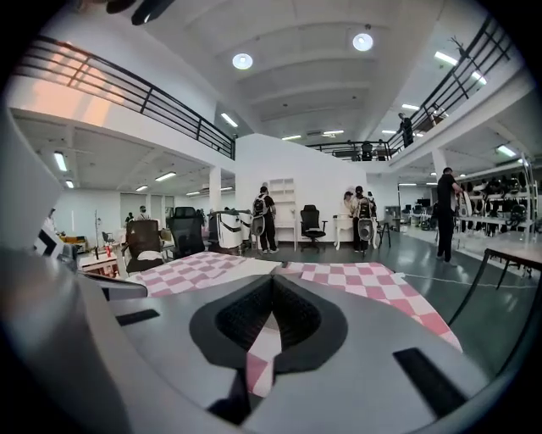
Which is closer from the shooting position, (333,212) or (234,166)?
(333,212)

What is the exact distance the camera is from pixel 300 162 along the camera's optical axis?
11.417 feet

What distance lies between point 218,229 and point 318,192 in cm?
268.4

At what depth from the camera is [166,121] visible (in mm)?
2103

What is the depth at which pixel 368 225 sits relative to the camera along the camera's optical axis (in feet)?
7.294

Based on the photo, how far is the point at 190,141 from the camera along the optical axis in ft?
8.539

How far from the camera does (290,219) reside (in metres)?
3.545

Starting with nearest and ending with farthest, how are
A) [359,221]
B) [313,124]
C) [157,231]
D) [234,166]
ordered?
[157,231] < [359,221] < [234,166] < [313,124]

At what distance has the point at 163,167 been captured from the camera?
327.4 cm

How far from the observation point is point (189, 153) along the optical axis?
2598 mm

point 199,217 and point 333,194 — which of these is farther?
point 333,194

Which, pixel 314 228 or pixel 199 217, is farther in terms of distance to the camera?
pixel 314 228

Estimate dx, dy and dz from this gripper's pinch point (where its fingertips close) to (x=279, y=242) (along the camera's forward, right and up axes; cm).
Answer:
(365.1, 21.9, -84.4)

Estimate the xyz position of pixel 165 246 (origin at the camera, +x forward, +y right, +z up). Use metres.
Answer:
(1.873, -1.927, -0.602)

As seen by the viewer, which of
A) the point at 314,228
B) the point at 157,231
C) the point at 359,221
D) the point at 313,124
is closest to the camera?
the point at 157,231

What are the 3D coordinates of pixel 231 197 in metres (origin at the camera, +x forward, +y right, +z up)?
(6.838, -2.264, 0.818)

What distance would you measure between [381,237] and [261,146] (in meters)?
4.304

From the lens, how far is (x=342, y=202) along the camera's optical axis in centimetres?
314.9

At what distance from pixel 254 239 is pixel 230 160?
272.0 cm

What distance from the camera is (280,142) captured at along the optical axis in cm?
365.7

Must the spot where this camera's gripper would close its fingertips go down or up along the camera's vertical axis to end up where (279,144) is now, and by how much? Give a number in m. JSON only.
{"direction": "up", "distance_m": 2.151}

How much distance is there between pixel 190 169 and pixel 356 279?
4.956 metres

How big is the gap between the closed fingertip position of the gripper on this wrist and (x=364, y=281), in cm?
52.7

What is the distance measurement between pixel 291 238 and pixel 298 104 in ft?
19.942

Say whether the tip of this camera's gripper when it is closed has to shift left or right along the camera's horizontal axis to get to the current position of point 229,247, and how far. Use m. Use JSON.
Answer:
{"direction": "left", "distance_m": 0.961}

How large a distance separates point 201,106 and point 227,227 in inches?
150.70

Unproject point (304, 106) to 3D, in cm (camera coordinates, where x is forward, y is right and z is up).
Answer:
(504.2, 152.2, 512.2)
